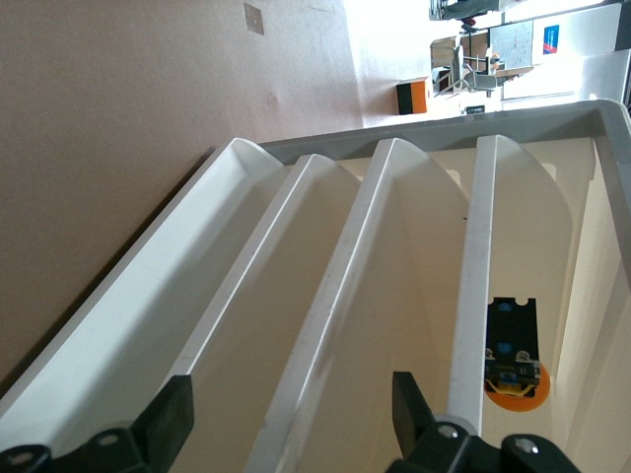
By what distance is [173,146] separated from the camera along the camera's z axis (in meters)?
0.286

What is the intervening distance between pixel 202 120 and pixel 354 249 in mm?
187

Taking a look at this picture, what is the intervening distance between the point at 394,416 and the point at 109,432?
0.098m

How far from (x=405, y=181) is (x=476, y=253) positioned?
4.23 inches

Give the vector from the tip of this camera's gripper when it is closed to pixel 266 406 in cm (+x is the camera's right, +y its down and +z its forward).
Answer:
(-1.9, 3.1, 4.9)

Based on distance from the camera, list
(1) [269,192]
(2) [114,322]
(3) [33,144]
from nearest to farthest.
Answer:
1. (3) [33,144]
2. (2) [114,322]
3. (1) [269,192]

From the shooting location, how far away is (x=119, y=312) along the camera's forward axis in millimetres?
227

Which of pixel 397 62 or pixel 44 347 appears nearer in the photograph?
pixel 44 347

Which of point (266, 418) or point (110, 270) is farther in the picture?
point (110, 270)

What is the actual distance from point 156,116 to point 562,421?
42.9 centimetres

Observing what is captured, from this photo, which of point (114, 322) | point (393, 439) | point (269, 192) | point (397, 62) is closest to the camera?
point (114, 322)

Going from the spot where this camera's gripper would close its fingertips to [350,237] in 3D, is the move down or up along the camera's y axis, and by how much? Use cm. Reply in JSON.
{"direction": "up", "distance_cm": 6.4}

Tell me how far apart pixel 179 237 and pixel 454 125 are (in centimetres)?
20.5

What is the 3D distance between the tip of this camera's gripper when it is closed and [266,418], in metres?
0.018

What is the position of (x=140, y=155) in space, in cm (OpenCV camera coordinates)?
(-12.2, -5.9, 26.0)

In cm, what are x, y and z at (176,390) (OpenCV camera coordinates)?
(-5.2, 5.5, 13.9)

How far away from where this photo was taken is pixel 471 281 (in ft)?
0.567

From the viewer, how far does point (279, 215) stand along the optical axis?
26.1cm

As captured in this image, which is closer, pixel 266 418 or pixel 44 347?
pixel 266 418

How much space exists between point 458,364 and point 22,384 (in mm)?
205

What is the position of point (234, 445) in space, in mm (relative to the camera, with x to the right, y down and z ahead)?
(-44, 106, 197)

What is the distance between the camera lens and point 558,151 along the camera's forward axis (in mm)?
248

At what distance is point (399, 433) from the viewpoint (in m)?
0.137

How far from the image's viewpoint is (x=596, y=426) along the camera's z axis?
0.252m

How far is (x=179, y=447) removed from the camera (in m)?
0.137

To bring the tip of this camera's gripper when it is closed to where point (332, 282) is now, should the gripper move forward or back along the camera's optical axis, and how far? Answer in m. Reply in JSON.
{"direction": "forward", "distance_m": 0.032}

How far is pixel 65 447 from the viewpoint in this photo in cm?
19.5
